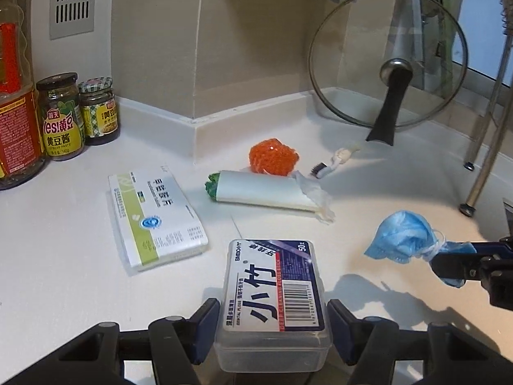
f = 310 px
How wide does the barcode label located at [299, 303] measure? Answer: 16 mm.
How far back from the lens is the barcode label located at [299, 303]? Answer: 145 mm.
Which has the larger distance to the camera, the blue face mask or the white-and-green medicine carton? Answer: The white-and-green medicine carton.
Distance of the grey vent grille from the lens? Answer: 306 mm.
